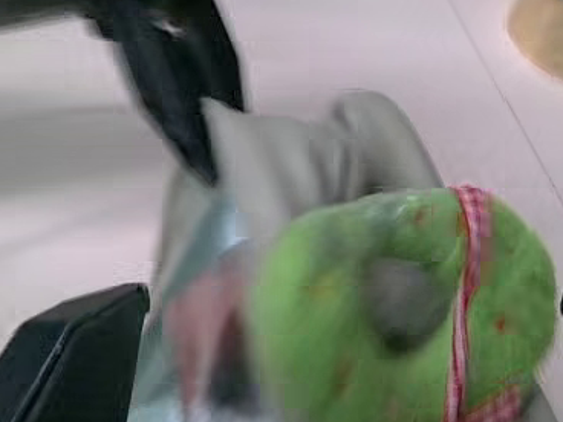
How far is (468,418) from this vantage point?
115 millimetres

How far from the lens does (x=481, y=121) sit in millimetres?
408

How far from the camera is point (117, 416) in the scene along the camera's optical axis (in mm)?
84

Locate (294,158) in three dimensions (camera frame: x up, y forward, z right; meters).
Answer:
(0.014, 0.160, 0.004)

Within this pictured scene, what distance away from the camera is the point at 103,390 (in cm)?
8.0

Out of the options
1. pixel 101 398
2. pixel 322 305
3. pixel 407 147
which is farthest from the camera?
pixel 407 147

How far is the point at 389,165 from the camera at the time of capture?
0.560 ft

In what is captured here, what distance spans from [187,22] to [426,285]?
12.5cm

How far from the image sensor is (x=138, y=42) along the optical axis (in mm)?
192

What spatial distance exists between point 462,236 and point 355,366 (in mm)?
36

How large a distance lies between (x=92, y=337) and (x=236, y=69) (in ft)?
0.459

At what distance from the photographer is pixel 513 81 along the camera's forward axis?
0.438m

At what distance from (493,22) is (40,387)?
0.478 metres

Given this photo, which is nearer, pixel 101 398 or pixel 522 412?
pixel 101 398

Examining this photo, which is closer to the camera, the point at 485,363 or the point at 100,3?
the point at 485,363

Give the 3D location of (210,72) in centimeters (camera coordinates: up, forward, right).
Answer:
(4.3, 19.6, -2.2)

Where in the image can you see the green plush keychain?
(393, 314)

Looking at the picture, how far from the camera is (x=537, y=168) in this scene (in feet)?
1.286
